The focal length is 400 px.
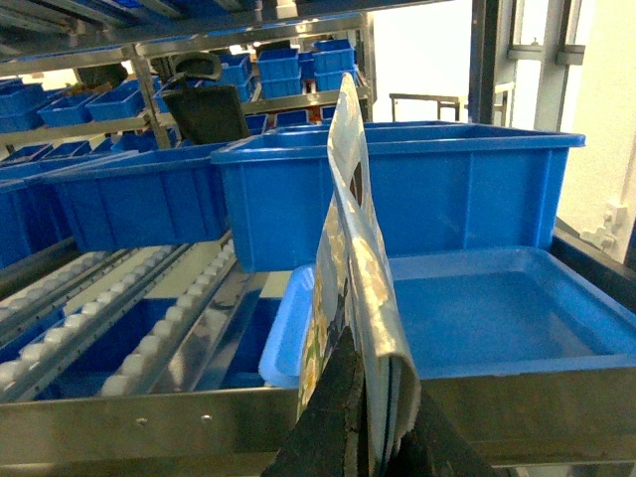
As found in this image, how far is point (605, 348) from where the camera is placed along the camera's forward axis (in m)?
0.369

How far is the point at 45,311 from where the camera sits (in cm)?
65.2

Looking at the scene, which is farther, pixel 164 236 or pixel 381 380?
pixel 164 236

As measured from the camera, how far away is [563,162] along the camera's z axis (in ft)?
1.694

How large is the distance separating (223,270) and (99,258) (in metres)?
0.316

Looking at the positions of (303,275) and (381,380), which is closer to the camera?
(381,380)

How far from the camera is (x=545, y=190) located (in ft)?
1.726

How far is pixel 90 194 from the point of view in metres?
0.791

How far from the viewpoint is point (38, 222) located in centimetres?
82.3

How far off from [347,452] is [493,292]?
0.459 meters

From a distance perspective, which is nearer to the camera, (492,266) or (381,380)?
(381,380)

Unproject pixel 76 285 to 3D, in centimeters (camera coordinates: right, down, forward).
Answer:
(-46.4, 7.0, 73.6)

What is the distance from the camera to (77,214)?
81.5 cm

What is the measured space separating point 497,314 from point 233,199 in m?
0.351

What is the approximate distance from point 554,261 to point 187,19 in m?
1.021

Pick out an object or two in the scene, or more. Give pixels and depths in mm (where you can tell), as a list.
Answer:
- flower gift bag (344, 219)
- shallow blue tray (496, 319): 429 mm

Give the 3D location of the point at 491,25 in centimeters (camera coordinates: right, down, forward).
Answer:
(37.8, -50.7, 89.1)

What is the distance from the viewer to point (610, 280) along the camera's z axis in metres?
0.448
